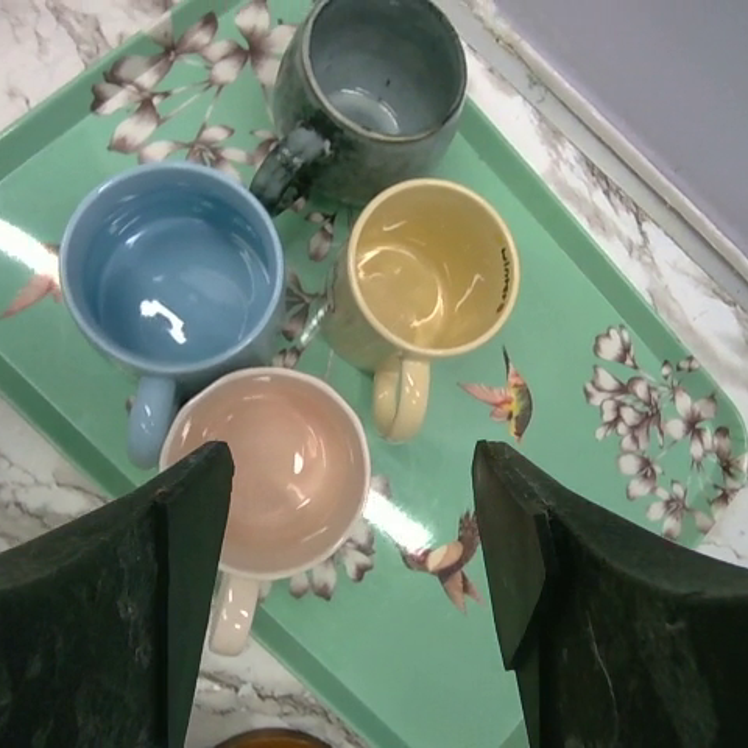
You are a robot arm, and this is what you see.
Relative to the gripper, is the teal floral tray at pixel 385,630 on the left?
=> No
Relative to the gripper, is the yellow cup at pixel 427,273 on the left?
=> No
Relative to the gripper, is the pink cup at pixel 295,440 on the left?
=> Yes
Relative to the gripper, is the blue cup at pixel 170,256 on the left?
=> Yes
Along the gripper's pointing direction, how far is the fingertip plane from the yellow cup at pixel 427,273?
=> 19.7 centimetres
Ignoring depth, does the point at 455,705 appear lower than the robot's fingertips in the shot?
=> Yes
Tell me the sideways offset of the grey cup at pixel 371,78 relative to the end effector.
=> 0.6 centimetres right
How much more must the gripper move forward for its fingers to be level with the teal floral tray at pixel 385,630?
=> 3.1 centimetres
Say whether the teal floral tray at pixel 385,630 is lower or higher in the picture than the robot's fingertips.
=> Lower
